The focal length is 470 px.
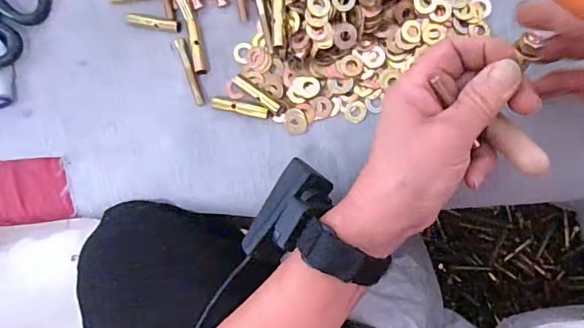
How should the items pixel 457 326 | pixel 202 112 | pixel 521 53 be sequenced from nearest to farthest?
pixel 521 53, pixel 202 112, pixel 457 326

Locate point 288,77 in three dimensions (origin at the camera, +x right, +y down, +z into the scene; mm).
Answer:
(-2, -65, 355)

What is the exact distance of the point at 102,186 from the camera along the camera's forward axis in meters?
0.393

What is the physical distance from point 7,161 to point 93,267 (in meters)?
0.126

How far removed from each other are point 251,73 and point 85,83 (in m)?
0.142

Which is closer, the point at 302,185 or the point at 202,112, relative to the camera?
the point at 302,185

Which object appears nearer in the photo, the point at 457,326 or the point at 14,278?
the point at 457,326

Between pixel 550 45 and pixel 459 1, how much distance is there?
7.6 cm

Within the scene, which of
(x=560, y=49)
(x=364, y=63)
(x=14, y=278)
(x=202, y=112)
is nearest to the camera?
(x=560, y=49)

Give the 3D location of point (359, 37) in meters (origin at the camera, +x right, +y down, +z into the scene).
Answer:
(0.050, -0.091, 0.333)

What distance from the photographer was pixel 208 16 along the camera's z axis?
373mm

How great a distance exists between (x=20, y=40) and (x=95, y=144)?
107 mm

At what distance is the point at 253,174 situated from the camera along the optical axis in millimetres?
365

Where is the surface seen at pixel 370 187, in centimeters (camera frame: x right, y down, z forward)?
(4.7, 1.4, 27.0)

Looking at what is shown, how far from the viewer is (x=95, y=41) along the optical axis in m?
0.402

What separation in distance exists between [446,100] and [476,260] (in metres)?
0.403

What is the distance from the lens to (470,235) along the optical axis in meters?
0.608

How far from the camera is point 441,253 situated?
622 millimetres

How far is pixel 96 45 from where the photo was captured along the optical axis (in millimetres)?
402

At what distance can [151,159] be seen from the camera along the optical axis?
38.4cm

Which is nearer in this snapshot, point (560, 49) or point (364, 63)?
point (560, 49)

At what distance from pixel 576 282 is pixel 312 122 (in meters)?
0.442

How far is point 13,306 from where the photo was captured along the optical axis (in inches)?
37.70
